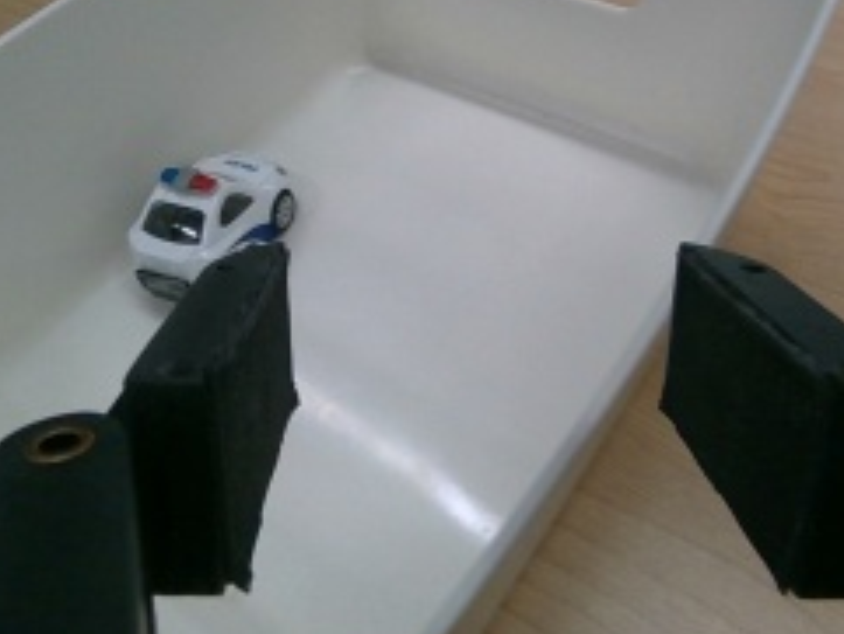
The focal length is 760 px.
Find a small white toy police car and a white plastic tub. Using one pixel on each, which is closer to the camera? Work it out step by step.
Small white toy police car: pixel (222, 204), depth ≈ 25.5 cm
White plastic tub: pixel (516, 127), depth ≈ 30.6 cm
Comparison: 25.5 < 30.6
Closer: small white toy police car
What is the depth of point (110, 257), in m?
0.279
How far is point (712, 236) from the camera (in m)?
0.142
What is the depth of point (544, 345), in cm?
24.5
